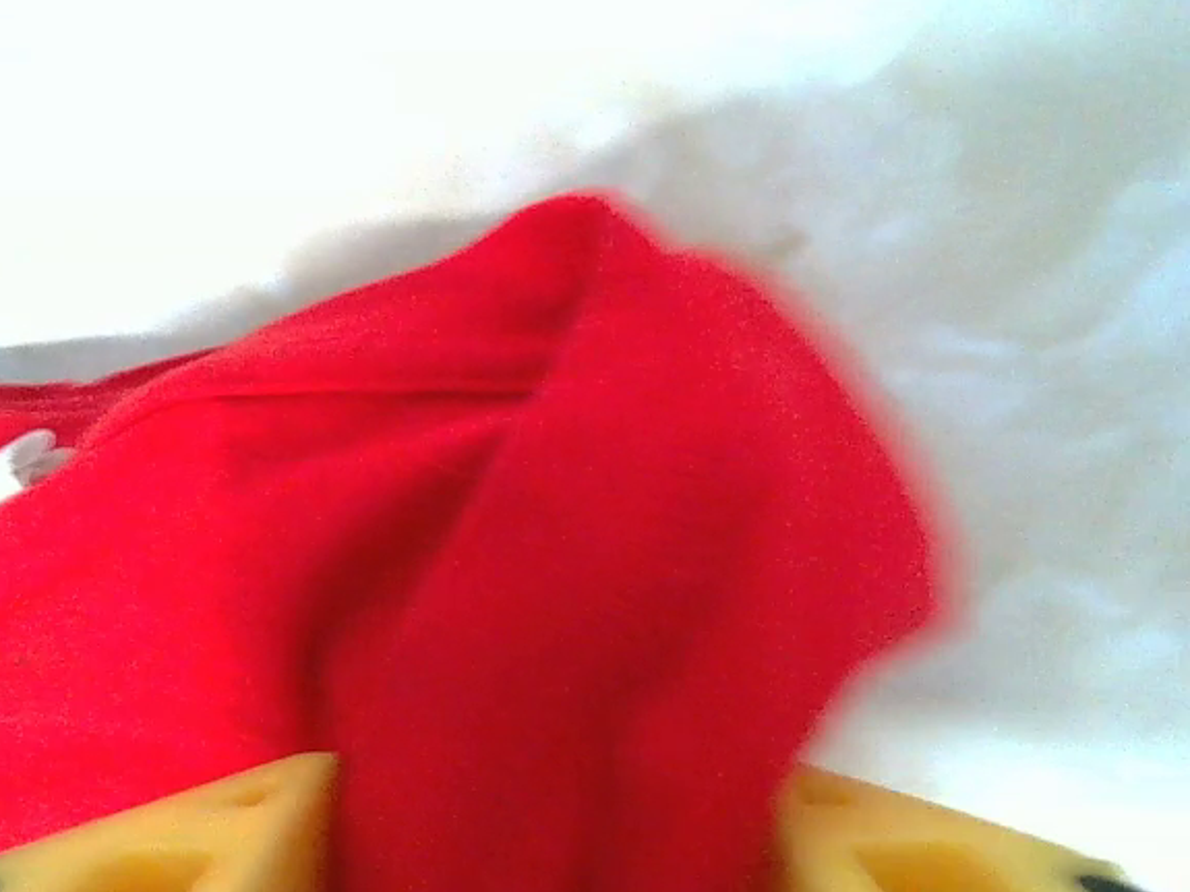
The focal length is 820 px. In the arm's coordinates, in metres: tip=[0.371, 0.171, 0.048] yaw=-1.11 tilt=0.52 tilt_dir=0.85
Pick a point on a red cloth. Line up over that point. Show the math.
Red cloth: pixel (530, 528)
Going straight down, the gripper lands at: (582, 712)
Offset right in the image ~ -0.003 m
Offset up in the image ~ 0.030 m
Image right, in the arm's axes = (cos(yaw), sin(yaw)) = (cos(-1.11), sin(-1.11)) = (0.445, -0.896)
Image up, in the arm's axes = (-sin(yaw), cos(yaw)) = (0.896, 0.445)
Move = offset right * image right + offset up * image up = -0.003 * (0.445, -0.896) + 0.030 * (0.896, 0.445) = (0.026, 0.016) m
Goal = tip + move = (0.371, 0.171) + (0.026, 0.016) = (0.397, 0.187) m
Distance to move = sqrt(0.026**2 + 0.016**2) = 0.031 m
Lined up already (within 0.02 m)? 0.031 >= 0.02, so no
